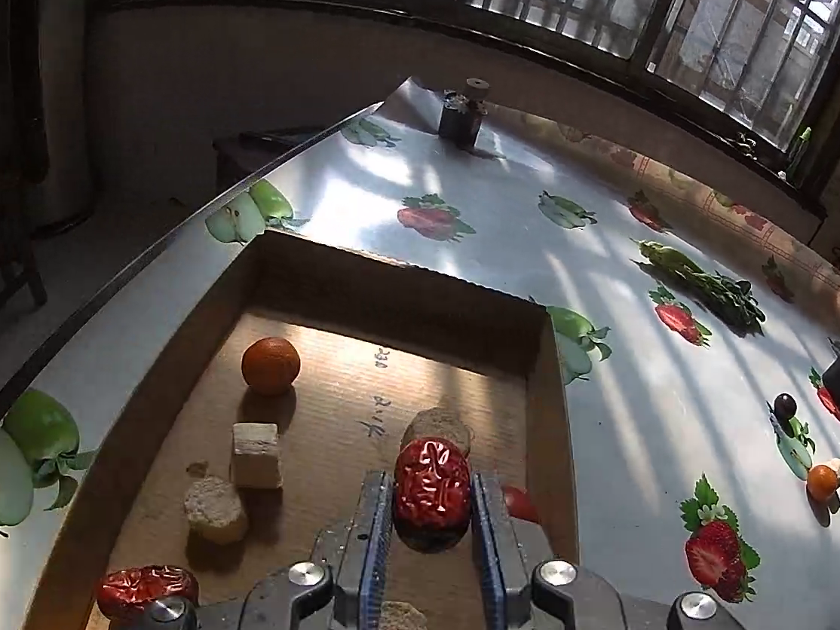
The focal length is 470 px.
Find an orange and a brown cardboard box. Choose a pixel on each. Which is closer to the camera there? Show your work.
Orange: at (272, 359), depth ≈ 22.2 cm
Brown cardboard box: at (389, 339), depth ≈ 28.9 cm
Comparison: 22.2 < 28.9
Closer to the camera: orange
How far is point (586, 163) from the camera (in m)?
0.62
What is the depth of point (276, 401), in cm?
23.6
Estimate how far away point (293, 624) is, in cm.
6.3
